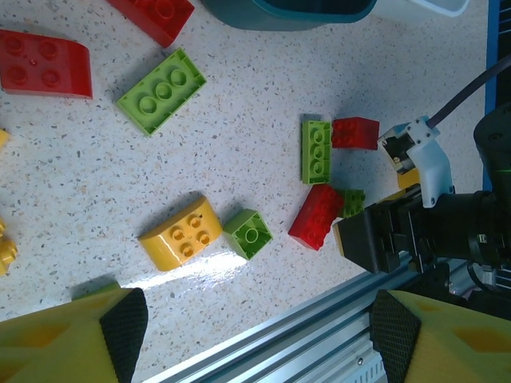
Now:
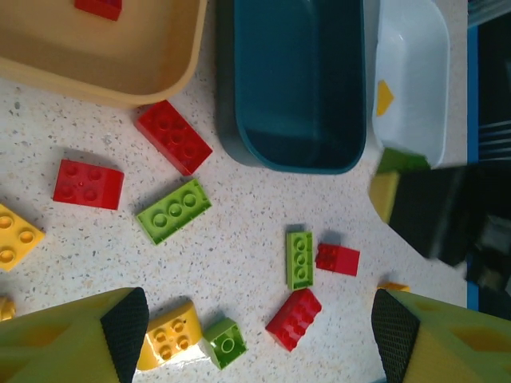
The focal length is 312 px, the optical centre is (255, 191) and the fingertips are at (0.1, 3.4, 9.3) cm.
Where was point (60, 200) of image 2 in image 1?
[13, 89]
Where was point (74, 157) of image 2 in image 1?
[13, 28]
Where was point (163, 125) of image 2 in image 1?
out of view
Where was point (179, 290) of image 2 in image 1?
[187, 186]
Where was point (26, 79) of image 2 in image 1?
out of view
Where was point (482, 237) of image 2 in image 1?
out of view
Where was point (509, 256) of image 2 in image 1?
out of view
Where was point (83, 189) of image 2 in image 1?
[39, 70]
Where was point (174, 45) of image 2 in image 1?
out of view
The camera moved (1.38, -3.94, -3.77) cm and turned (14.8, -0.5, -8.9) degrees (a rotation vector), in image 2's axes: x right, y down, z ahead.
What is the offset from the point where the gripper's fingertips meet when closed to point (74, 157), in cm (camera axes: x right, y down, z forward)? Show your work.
Same point in image 1: (13, 28)
Lens distortion: small
With the camera's turn undone = (13, 28) rotated by (-14.8, 0.5, 8.9) degrees = (61, 90)
Disparity in y = 90 - 157 = -67 px
Pixels from centre = 90 - 191 = -101 px
Depth = (focal length * move down - pixels from centre * move ahead) / disparity = (312 * (-3.94) - (-101) * (-3.77)) / (-67) = (-1229.28 - 380.77) / (-67) = -1610.05 / (-67) = 24.0 cm
Right of the camera ~ -14.1 cm
Down from the camera ~ -2.6 cm
From the fingertips = (right, down, depth) - fingertips = (-14.1, -2.6, 24.0) - (0.1, 3.4, 9.3) = (-14.2, -6.0, 14.7) cm
Between the fingers? no
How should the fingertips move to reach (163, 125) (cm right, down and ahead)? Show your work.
Same point in image 1: out of view, so can't triangulate
Depth ~ 26.4 cm
Right of the camera = (x - centre x) * depth / focal length = (163 - 255) * 26.4 / 312 = -7.8 cm
Down from the camera = (y - centre y) * depth / focal length = (125 - 191) * 26.4 / 312 = -5.6 cm
From the fingertips = (right, down, depth) - fingertips = (-7.8, -5.6, 26.4) - (0.1, 3.4, 9.3) = (-7.9, -9.0, 17.1) cm
Between the fingers? no
